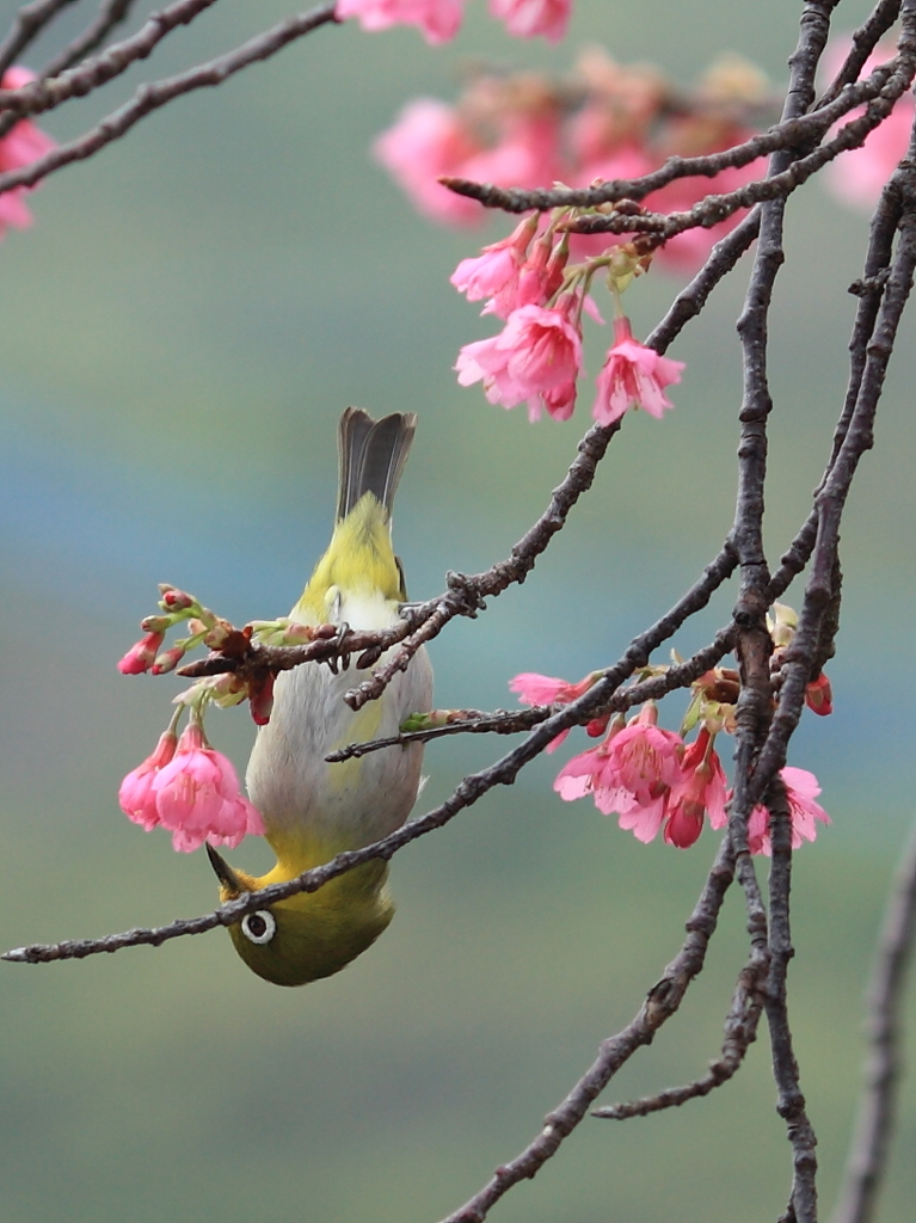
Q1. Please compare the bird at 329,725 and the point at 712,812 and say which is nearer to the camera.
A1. Comparing the bird at 329,725 and the point at 712,812, the smaller distance from the camera belongs to the point at 712,812.

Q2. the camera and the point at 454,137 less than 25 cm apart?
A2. No.

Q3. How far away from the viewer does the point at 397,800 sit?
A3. The estimated depth of the point at 397,800 from the camera is 37.1 cm.

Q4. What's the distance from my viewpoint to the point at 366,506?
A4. The point at 366,506 is at a depth of 39.3 cm.

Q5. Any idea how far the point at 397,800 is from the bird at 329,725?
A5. distance from the point at 397,800 to the bird at 329,725 is roughly 1.9 cm

